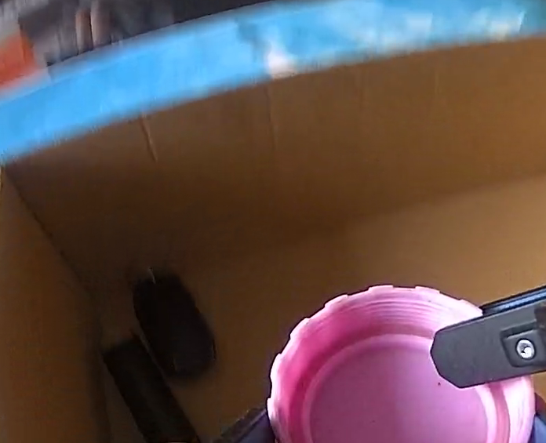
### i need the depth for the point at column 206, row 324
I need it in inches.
12.1 in

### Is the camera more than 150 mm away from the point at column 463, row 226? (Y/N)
Y

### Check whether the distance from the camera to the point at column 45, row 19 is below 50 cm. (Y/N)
N

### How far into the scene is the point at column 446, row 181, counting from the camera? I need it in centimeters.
33.4 cm

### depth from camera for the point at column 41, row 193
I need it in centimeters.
26.3 cm

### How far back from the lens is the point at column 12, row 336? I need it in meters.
0.203 m

